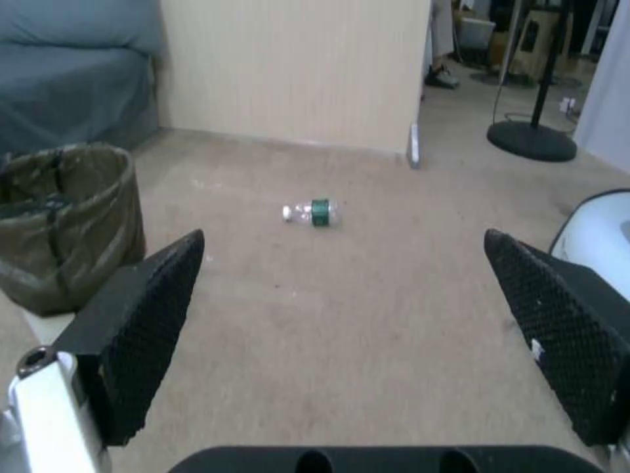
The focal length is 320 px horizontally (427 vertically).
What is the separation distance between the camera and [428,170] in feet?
4.425

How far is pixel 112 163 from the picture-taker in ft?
2.063

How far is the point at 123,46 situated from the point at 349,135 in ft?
3.343

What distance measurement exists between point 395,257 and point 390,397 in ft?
1.198

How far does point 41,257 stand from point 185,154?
3.062 feet

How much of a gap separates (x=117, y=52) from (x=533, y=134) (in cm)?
197.9

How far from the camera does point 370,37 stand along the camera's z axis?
1315 mm

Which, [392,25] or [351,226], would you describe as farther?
[392,25]

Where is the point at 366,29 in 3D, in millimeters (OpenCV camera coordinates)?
(208, -633, 1303)

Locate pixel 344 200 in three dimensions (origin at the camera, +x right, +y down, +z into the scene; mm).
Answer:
(99, -94, 1120)

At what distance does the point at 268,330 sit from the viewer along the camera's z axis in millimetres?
681

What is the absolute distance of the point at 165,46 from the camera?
4.814 ft

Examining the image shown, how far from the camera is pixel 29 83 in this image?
0.927 m

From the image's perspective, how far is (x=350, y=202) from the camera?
111.4 centimetres

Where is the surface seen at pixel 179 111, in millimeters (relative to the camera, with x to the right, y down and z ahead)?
(-684, -469, 1597)

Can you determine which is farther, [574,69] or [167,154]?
[574,69]

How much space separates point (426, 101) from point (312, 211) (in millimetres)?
1582

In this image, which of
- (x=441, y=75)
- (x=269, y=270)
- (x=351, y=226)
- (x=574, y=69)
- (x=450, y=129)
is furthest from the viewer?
(x=574, y=69)

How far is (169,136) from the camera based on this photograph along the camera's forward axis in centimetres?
147.6

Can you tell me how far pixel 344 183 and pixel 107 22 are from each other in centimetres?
109.0

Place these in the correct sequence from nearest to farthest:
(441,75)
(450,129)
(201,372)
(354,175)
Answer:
(201,372)
(354,175)
(450,129)
(441,75)

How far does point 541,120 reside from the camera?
203.0cm

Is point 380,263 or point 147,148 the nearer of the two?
point 380,263
